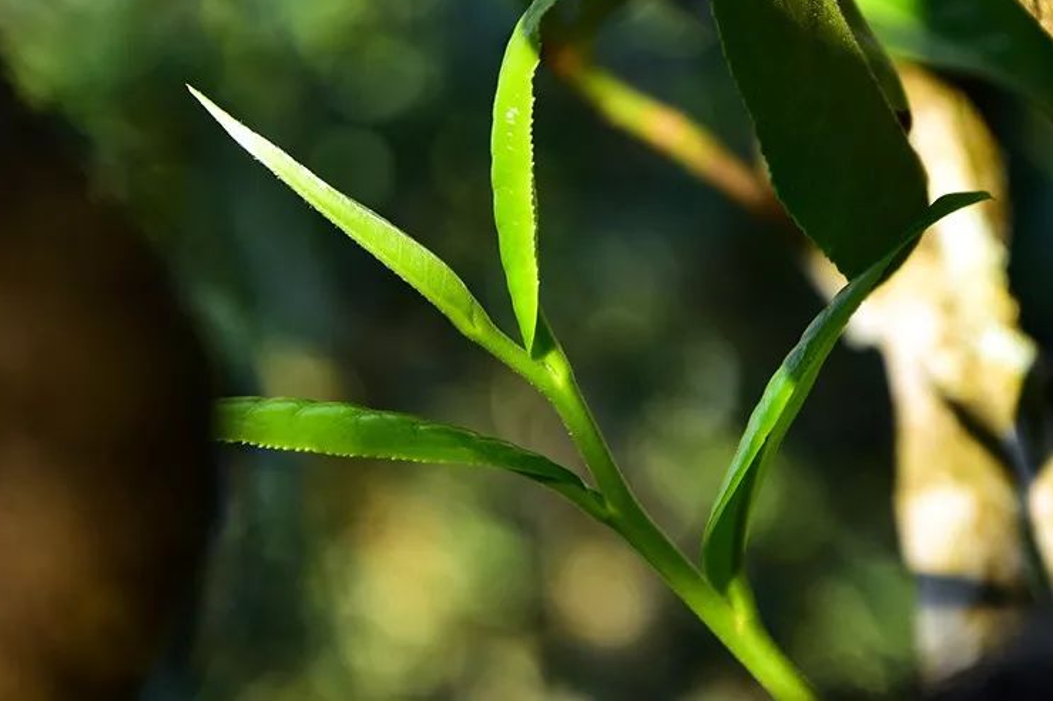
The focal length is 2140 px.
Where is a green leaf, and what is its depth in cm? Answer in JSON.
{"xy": [791, 401], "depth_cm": 23.7}
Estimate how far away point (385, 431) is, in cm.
24.1
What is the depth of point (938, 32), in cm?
28.7
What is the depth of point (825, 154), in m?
0.237
